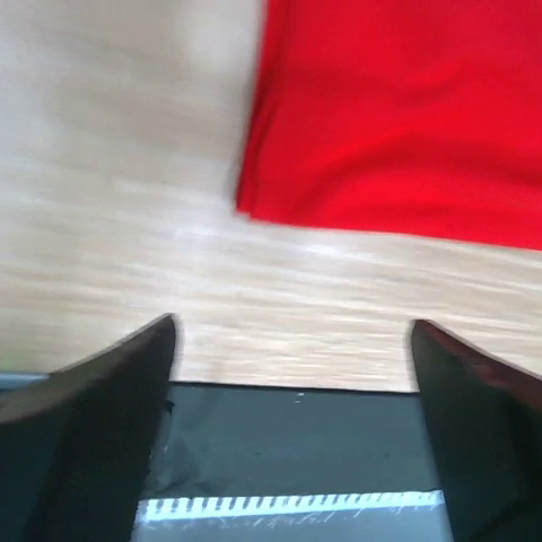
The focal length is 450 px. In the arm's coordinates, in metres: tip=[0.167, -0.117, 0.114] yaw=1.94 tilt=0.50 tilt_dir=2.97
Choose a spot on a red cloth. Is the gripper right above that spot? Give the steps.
Red cloth: at (498, 121)
Spot straight below the gripper: (246, 224)
Error right in the picture ≈ 0.144 m
Error up in the picture ≈ 0.050 m
Picture right, in the arm's axes = (cos(yaw), sin(yaw)) = (cos(1.94), sin(1.94)) = (-0.361, 0.933)
Picture up, in the arm's axes = (-sin(yaw), cos(yaw)) = (-0.933, -0.361)
Move = error right × picture right + error up × picture up = 0.144 × (-0.361, 0.933) + 0.050 × (-0.933, -0.361) = (-0.099, 0.116) m
Target = tip + move = (0.167, -0.117) + (-0.099, 0.116) = (0.068, -0.001) m
Length of the move = √((-0.099)² + 0.116²) = 0.153 m
Lined up (within 0.02 m)? 0.153 ≥ 0.02, so no
